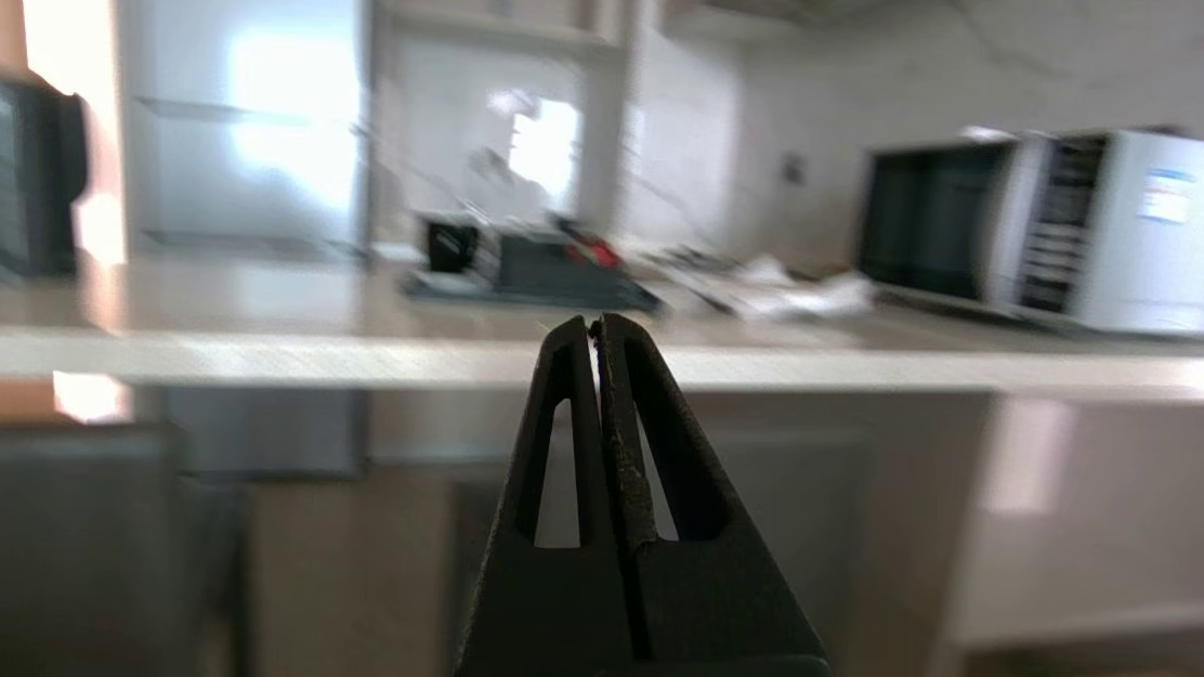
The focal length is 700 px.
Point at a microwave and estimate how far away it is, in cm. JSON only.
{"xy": [1064, 230], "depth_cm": 100.9}
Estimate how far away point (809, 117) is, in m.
2.137
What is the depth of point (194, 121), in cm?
204.3
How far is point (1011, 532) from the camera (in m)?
1.279
